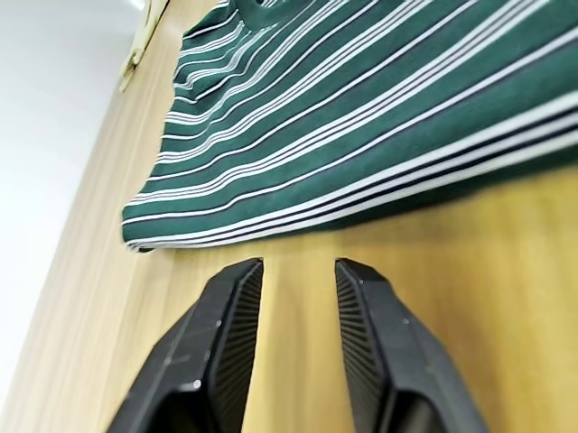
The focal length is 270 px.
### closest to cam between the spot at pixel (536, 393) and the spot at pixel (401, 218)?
The spot at pixel (536, 393)

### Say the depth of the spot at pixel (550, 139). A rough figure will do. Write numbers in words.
Eight centimetres

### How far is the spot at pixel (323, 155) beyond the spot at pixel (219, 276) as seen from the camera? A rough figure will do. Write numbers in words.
Five centimetres

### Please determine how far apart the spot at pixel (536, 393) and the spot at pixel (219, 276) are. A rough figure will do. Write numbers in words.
Nine centimetres

